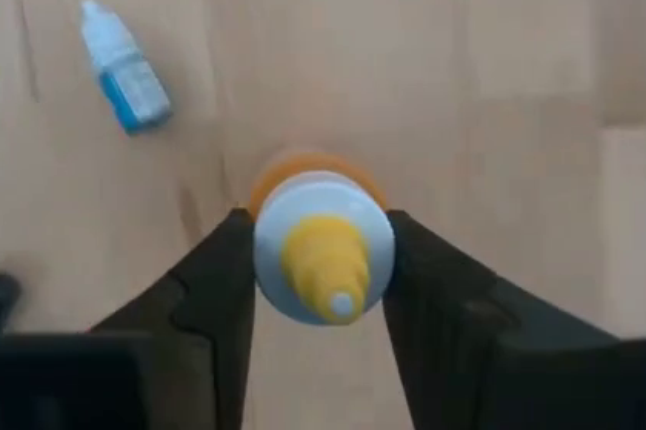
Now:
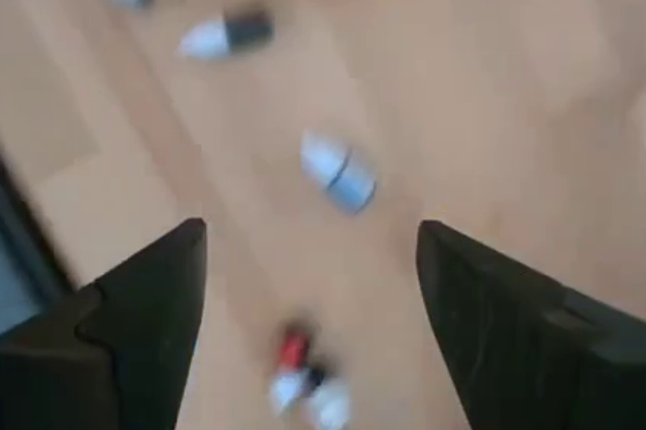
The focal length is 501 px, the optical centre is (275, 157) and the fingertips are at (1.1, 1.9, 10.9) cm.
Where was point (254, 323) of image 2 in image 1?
out of view
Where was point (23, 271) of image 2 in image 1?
out of view
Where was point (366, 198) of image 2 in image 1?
[157, 115]
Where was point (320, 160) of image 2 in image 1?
[101, 37]
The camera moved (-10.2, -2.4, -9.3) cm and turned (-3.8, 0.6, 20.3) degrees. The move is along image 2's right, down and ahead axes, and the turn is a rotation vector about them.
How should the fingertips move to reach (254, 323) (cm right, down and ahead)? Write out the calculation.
In image 1: out of view, so can't triangulate
Depth by eye ≈ 29.4 cm
Right of the camera = (x − centre x) × depth / focal length = (254 − 275) × 29.4 / 501 = -1.2 cm
Down from the camera = (y − centre y) × depth / focal length = (323 − 157) × 29.4 / 501 = 9.7 cm
From the fingertips = (right, down, depth) − fingertips = (-1.2, 9.7, 29.4) − (1.1, 1.9, 10.9) = (-2.3, 7.8, 18.5) cm
Between the fingers? no
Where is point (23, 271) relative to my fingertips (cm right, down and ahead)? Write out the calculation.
In image 1: out of view, so can't triangulate
Depth by eye ≈ 28.0 cm
Right of the camera = (x − centre x) × depth / focal length = (23 − 275) × 28.0 / 501 = -14.1 cm
Down from the camera = (y − centre y) × depth / focal length = (271 − 157) × 28.0 / 501 = 6.4 cm
From the fingertips = (right, down, depth) − fingertips = (-14.1, 6.4, 28.0) − (1.1, 1.9, 10.9) = (-15.2, 4.5, 17.1) cm
Between the fingers? no
